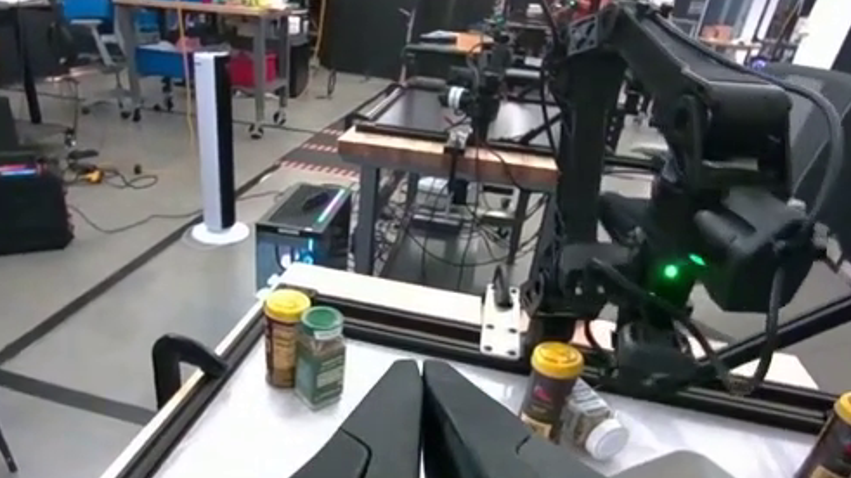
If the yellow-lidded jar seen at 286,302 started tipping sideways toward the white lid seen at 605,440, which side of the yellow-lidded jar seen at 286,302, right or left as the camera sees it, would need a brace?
right
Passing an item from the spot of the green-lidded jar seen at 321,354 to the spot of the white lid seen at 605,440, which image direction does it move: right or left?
right
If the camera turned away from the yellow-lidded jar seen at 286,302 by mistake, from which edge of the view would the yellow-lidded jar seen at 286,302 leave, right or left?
left
